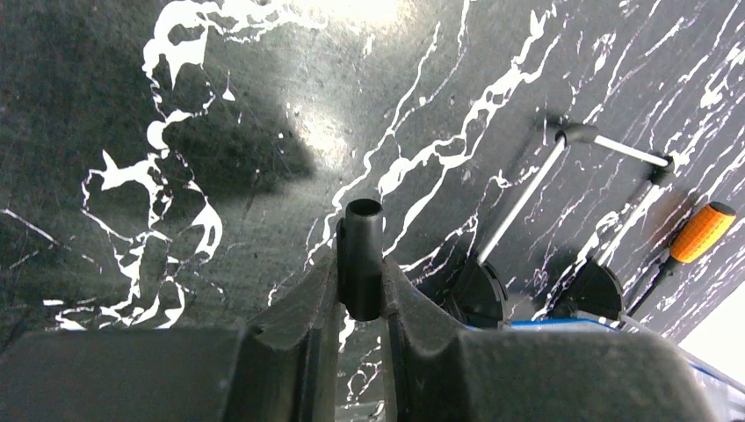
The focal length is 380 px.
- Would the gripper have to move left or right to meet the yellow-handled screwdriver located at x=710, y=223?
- Right.
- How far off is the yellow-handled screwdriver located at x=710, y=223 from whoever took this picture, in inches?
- 13.9 in.
